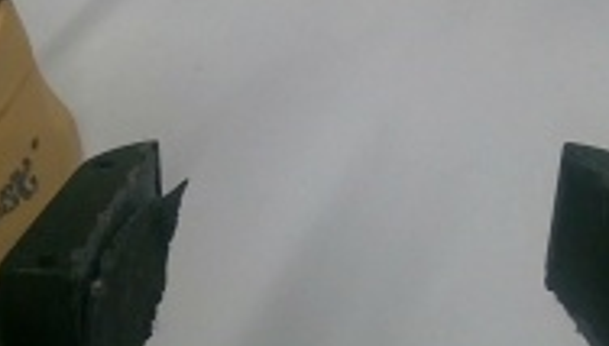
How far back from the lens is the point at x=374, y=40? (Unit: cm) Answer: Close to 26.7 cm.
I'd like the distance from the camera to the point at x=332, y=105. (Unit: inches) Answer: It's roughly 9.9 in from the lens.
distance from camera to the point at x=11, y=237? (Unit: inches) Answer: It's roughly 8.0 in from the lens.
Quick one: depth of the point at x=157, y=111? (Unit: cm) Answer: Depth: 24.9 cm.
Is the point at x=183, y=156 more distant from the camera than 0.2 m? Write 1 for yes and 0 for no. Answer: 1
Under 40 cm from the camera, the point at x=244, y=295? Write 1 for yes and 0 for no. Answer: 1
